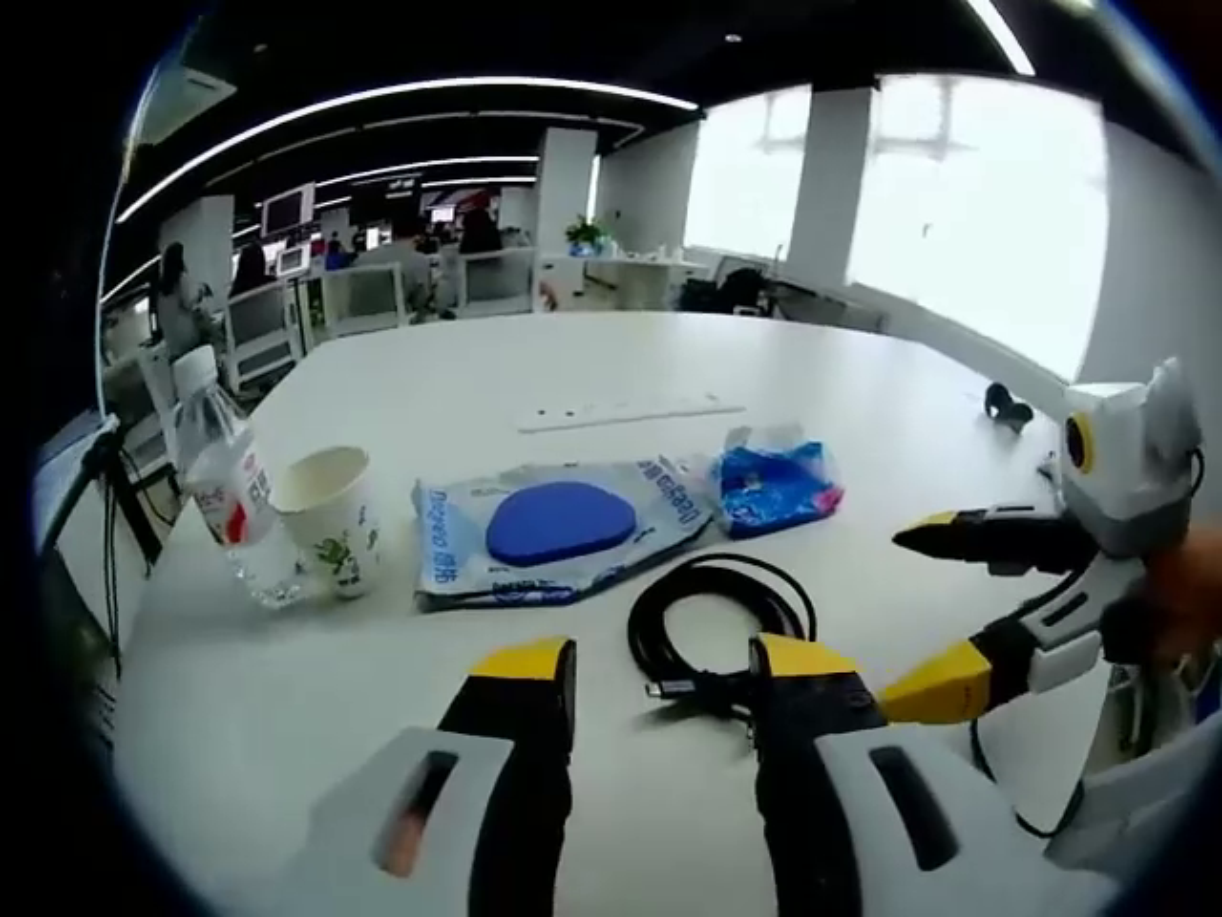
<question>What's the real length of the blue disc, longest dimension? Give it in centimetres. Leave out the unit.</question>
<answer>11.0</answer>
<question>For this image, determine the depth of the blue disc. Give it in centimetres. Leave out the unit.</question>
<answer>28.7</answer>
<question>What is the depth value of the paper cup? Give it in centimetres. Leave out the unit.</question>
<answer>17.5</answer>
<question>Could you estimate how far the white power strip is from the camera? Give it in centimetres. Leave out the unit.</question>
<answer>44.5</answer>
